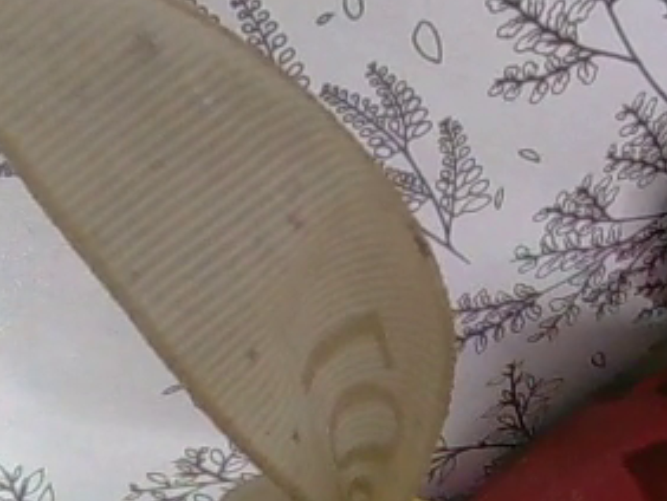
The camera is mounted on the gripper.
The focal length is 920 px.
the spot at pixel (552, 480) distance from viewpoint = 7 inches
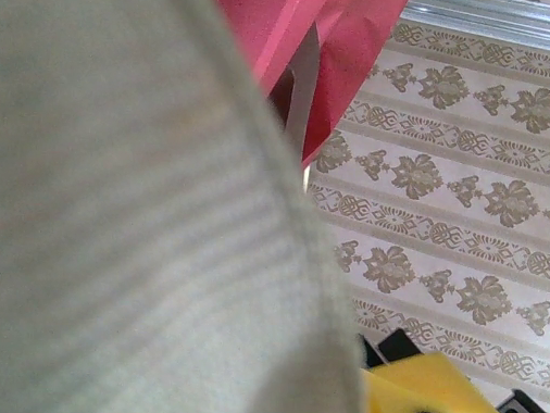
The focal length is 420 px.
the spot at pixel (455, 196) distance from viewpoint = 24 inches
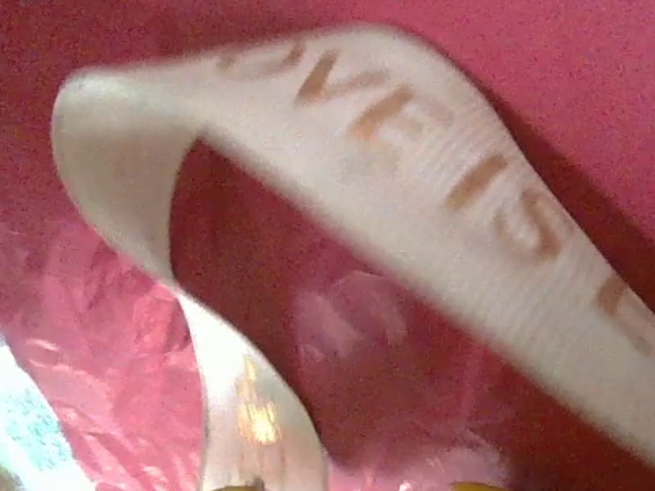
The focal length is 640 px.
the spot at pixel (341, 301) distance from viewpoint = 4 inches
